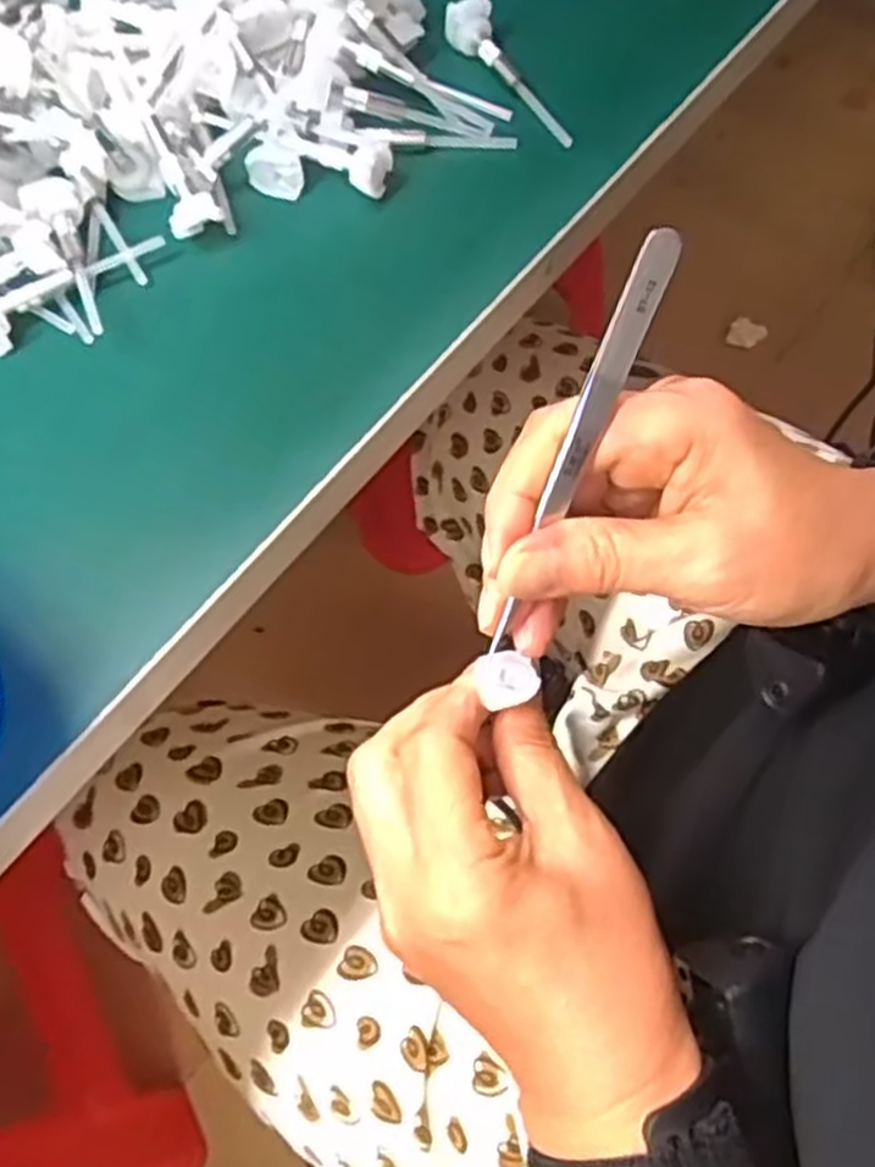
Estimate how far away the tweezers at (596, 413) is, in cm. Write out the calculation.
Opposite edges: (671, 228), (488, 652)
Real size parallel to the image plane ≈ 12.7 cm
Size in pixels = √((671 - 488)² + (652 - 228)²) = 462 px
Focal length ≈ 920 px
Depth = focal length · real size / size in pixels = 920 · 12.7 / 462 = 25.3 cm
